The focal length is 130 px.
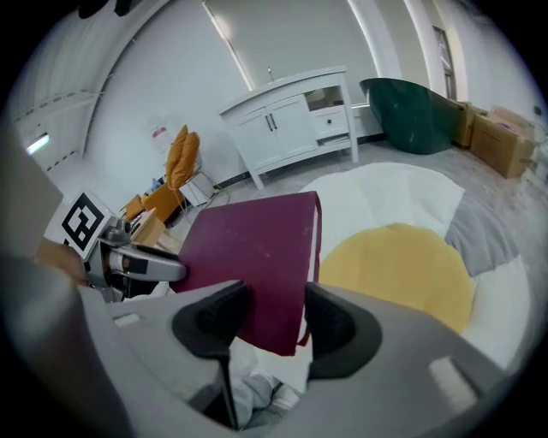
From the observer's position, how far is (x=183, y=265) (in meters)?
0.14

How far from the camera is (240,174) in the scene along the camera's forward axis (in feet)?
5.31

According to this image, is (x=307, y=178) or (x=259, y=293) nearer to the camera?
(x=259, y=293)

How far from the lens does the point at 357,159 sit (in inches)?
37.41

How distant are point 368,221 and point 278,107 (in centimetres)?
93.7

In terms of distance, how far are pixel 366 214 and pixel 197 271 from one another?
453mm

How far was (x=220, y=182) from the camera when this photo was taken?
170.4 cm

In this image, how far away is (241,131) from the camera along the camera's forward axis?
2.816 feet

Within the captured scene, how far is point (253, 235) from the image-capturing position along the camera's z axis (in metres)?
0.12

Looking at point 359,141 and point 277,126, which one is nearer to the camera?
point 277,126

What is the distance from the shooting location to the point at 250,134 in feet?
2.88

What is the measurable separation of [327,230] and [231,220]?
0.32m

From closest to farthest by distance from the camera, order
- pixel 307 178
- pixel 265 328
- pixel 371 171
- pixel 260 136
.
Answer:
pixel 265 328, pixel 371 171, pixel 260 136, pixel 307 178

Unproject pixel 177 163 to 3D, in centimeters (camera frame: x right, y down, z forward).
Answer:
(-81.2, -48.7, 86.3)

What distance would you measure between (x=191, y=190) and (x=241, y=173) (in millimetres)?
712

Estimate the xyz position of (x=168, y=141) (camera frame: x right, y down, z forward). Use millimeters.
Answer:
(-1293, -974, 1134)

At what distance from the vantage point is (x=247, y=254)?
115mm

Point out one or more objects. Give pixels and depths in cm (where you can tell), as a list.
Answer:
- grey cloth (483, 232)
- cover (252, 248): 11.5 cm
